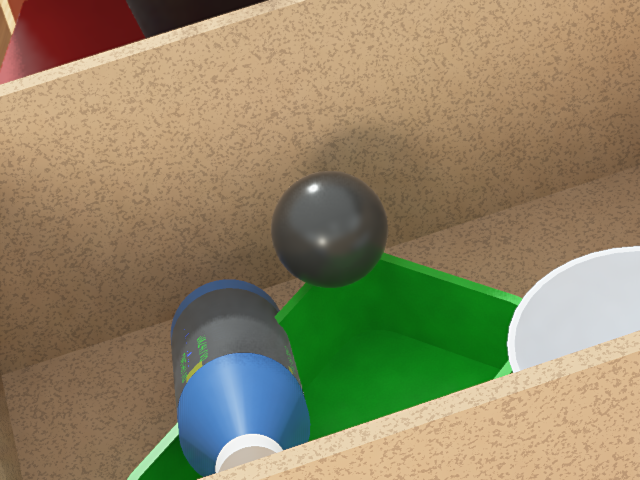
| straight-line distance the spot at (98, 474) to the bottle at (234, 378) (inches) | 6 |
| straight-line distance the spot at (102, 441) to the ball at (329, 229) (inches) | 7 |
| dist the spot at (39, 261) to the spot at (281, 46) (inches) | 7 |
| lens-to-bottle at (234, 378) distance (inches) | 31 |
